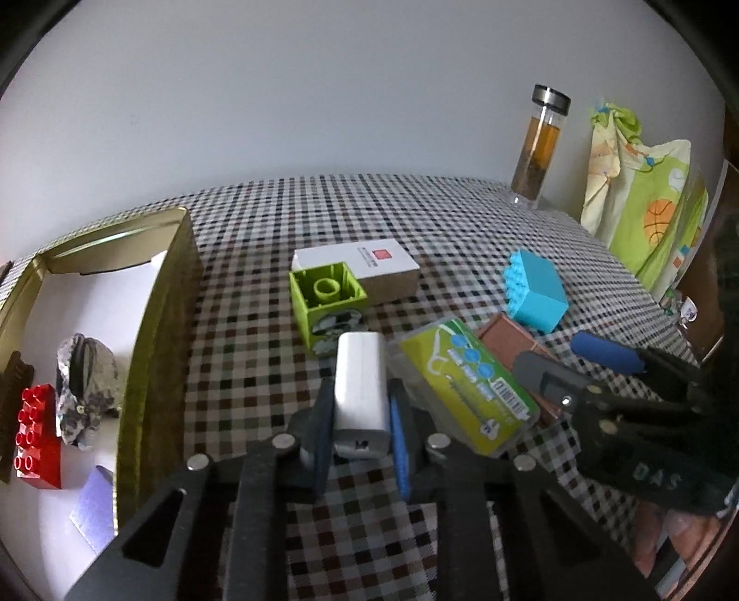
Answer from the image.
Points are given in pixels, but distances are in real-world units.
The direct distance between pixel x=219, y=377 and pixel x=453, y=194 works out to 14.5 inches.
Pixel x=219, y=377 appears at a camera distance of 5.5 inches.
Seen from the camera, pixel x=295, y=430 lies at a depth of 3.3 inches.
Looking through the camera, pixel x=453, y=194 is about 14.2 inches away.
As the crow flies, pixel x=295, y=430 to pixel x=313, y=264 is 4.5 inches.
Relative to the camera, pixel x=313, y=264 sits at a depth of 6.8 inches.
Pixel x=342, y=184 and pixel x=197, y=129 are 8.5 inches apart.
